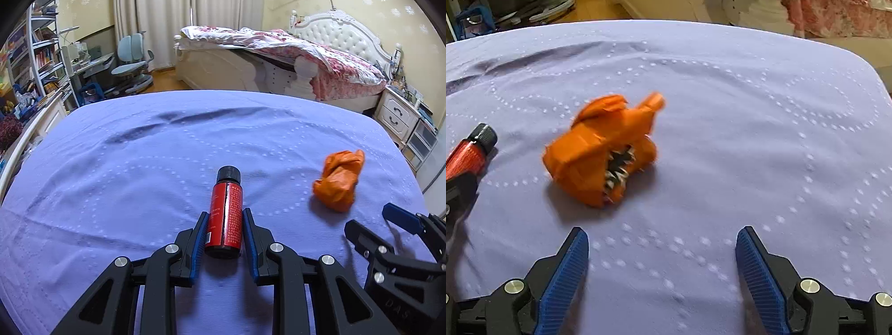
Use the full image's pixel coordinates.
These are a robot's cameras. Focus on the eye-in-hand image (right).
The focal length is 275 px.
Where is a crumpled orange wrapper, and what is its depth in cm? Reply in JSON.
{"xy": [596, 152], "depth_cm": 12.4}
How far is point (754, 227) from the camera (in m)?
0.124
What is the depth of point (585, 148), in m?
0.121
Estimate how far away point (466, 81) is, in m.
0.236
